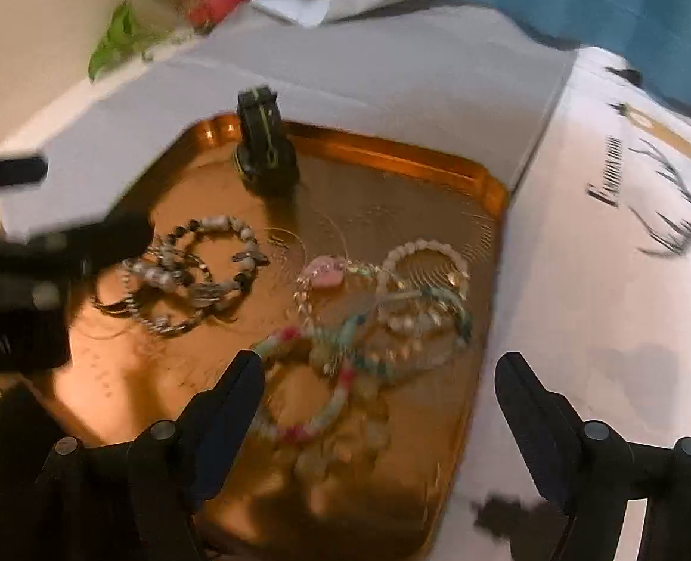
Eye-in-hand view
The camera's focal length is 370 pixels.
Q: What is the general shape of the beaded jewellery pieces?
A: Round loops
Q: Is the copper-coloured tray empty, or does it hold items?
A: It holds items
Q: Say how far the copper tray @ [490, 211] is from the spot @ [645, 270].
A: The copper tray @ [490, 211] and the spot @ [645, 270] sit about 120mm from each other.
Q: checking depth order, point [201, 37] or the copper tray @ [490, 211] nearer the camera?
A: Checking point [201, 37] against the copper tray @ [490, 211], the one with less depth is the copper tray @ [490, 211].
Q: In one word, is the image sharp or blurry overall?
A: Blurry
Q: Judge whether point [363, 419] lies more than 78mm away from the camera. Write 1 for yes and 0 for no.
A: 1
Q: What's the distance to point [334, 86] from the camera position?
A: The distance between the lens and point [334, 86] is 322mm.
